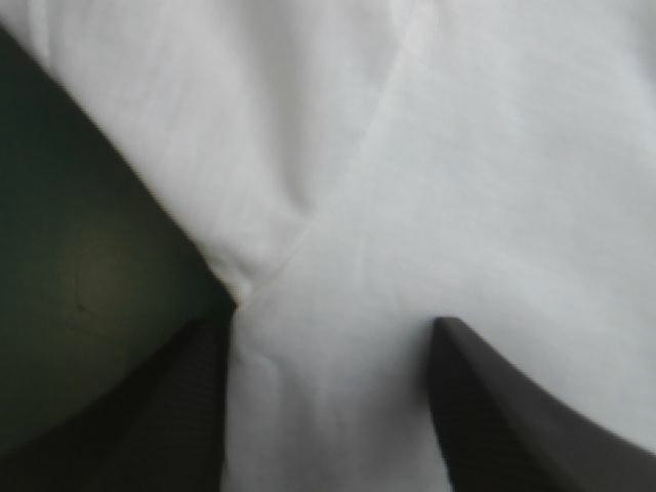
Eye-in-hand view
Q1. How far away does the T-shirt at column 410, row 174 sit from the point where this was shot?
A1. 11.8 cm

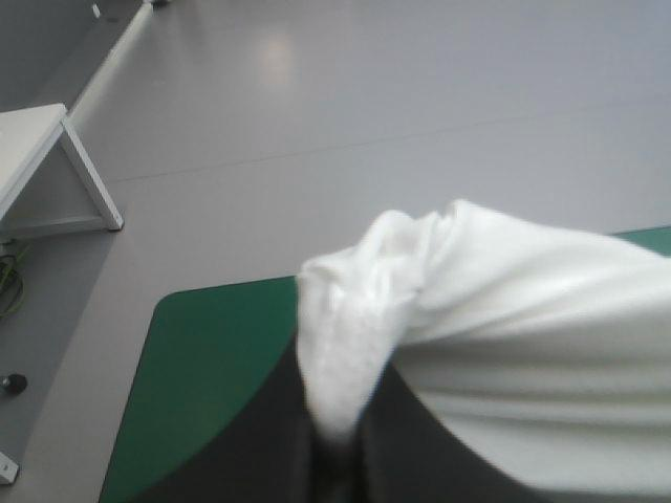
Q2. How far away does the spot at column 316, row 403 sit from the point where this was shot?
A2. 8.6 cm

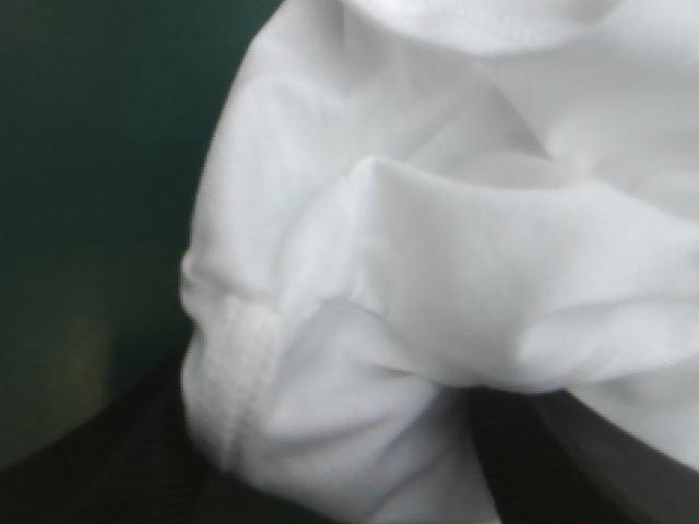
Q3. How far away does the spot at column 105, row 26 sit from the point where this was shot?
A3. 11.7 cm

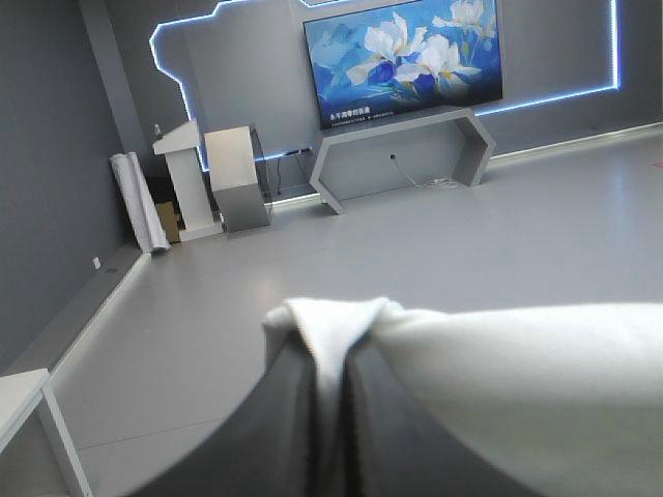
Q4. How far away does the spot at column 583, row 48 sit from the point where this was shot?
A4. 270.8 cm

